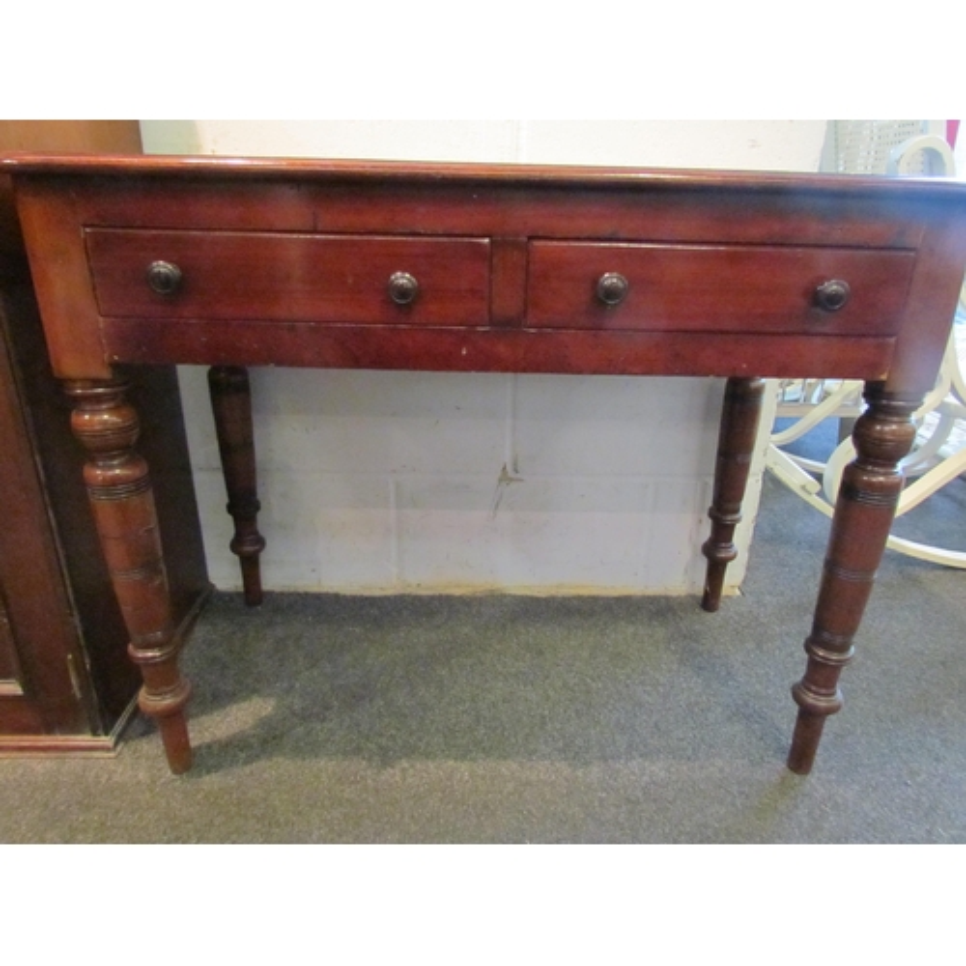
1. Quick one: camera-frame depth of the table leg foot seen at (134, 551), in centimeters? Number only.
102.4
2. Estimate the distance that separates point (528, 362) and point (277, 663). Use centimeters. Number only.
71.9
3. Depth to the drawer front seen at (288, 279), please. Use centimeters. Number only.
92.3
